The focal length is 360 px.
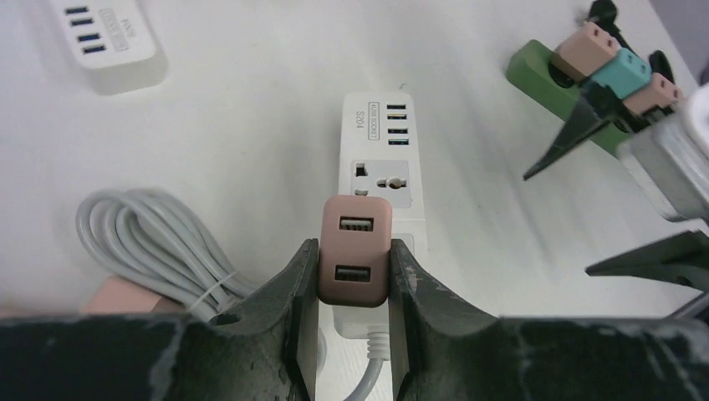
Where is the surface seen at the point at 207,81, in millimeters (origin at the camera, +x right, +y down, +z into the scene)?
(-120, -95, 283)

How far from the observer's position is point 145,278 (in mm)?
215

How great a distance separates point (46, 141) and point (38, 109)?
24 mm

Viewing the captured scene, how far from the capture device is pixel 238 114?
284 mm

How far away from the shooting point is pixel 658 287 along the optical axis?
1.273 feet

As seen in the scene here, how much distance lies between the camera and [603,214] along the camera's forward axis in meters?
0.392

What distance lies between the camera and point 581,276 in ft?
1.169

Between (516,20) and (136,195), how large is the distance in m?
0.451

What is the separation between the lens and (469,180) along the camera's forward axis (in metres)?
0.343

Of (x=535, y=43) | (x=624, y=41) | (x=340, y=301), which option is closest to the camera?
(x=340, y=301)

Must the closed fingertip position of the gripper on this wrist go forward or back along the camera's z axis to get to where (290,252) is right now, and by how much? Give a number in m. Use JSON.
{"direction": "forward", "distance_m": 0.118}

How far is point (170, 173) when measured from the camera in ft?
0.836

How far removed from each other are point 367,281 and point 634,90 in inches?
15.75

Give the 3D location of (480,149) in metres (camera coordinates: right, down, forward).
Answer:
(0.119, -0.052, 0.358)

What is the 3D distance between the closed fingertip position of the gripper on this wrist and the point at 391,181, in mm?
56

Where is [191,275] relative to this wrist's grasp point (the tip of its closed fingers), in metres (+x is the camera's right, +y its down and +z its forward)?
(-0.104, 0.028, 0.076)

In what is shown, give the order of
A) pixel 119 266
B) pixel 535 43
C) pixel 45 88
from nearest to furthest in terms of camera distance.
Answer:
pixel 119 266 < pixel 45 88 < pixel 535 43

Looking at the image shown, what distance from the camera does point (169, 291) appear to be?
0.215m

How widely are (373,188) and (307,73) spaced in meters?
0.174

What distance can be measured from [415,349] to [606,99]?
20.8 centimetres

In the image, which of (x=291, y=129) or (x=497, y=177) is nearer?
(x=291, y=129)

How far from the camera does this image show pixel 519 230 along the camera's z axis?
0.346 meters

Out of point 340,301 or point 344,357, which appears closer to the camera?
point 340,301

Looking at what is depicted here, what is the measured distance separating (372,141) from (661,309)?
0.389 meters

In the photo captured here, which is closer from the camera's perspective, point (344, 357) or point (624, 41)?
point (344, 357)

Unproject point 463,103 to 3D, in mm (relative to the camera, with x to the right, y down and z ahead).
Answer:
(106, -101, 369)

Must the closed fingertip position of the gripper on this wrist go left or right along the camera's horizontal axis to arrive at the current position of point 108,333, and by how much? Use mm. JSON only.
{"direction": "left", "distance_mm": 22}
